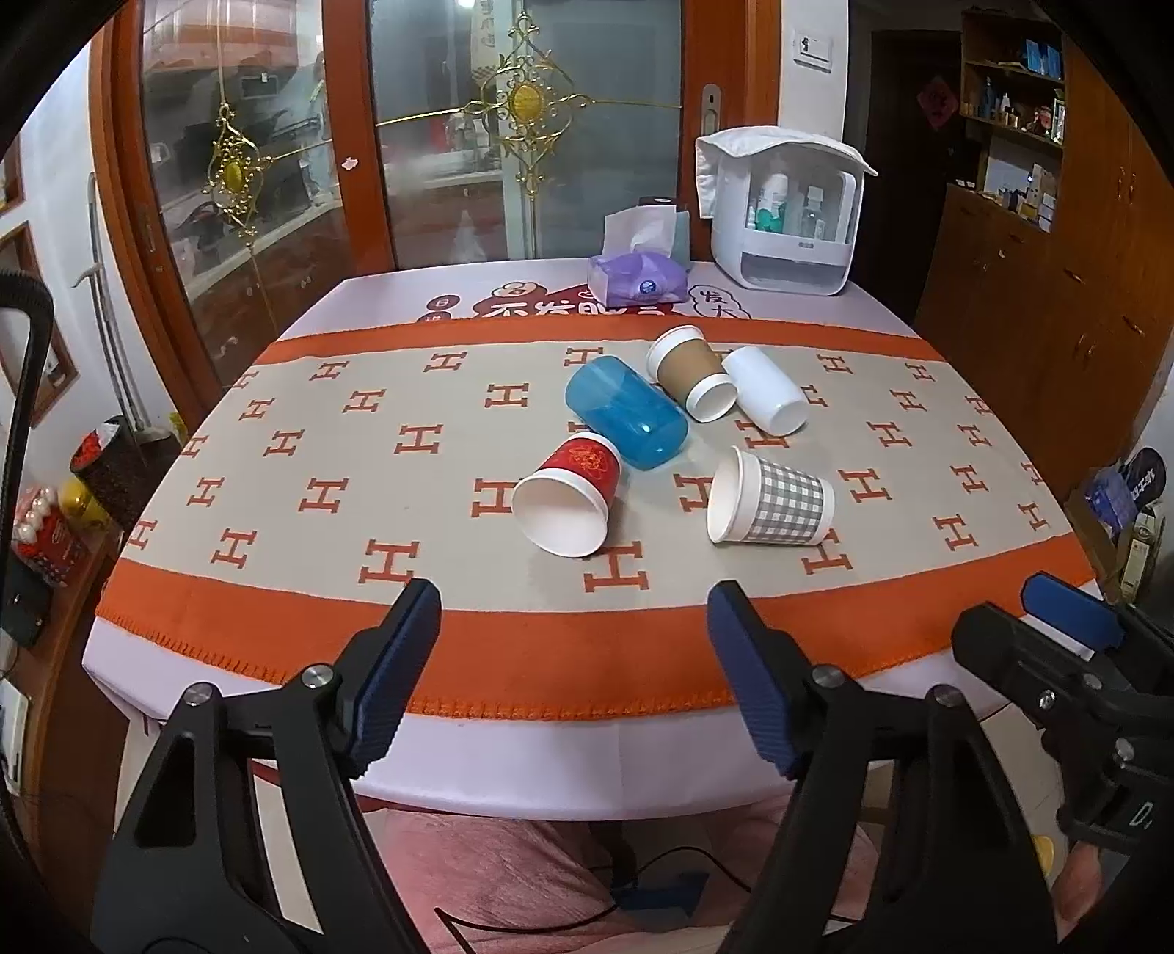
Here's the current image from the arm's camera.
### If this photo were flipped left to right, would the red paper cup at (564, 501) appear to the left or right of the white cup at (772, 398)?
right

### If a vertical line is drawn on the image halfway between the red paper cup at (564, 501) and the white cup at (772, 398), is the red paper cup at (564, 501) to its right or left?
left

